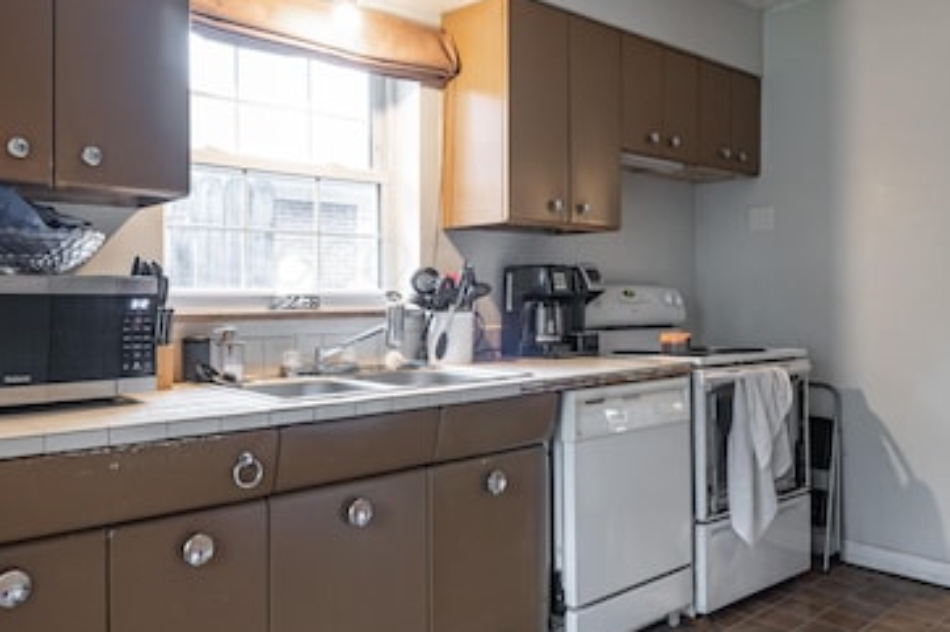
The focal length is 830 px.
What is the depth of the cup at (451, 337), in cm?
285.4
